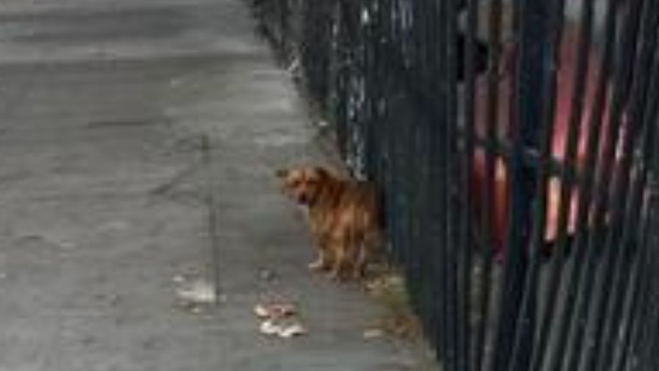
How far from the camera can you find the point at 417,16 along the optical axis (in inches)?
379

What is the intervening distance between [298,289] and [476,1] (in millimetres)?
3577

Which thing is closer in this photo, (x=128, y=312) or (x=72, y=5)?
(x=128, y=312)

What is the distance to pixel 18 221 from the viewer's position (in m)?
14.2

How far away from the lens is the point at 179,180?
15717mm

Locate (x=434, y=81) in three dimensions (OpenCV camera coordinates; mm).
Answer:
(317, -315, 9164)

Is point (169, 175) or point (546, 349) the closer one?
point (546, 349)

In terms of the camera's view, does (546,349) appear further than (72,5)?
No

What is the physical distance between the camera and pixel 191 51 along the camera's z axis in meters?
26.2

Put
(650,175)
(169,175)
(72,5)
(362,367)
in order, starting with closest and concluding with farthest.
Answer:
(650,175) → (362,367) → (169,175) → (72,5)

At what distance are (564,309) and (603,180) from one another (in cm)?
57

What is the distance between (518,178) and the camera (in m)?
7.57

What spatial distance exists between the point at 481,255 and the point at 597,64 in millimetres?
1950

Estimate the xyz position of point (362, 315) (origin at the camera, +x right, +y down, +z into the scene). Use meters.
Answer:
(0.12, 0.47, 10.98)

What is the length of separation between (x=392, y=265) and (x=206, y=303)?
2.47 ft

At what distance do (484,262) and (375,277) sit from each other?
11.4 feet

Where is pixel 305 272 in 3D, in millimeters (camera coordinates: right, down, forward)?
(-97, 346, 12057)

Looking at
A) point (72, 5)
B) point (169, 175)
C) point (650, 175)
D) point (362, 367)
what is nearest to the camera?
point (650, 175)

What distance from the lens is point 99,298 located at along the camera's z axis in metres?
11.7

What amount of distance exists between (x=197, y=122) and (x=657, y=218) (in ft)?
43.7

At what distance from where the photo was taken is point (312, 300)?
1137 centimetres

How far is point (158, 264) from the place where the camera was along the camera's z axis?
12519 millimetres

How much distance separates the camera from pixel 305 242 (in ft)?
42.4
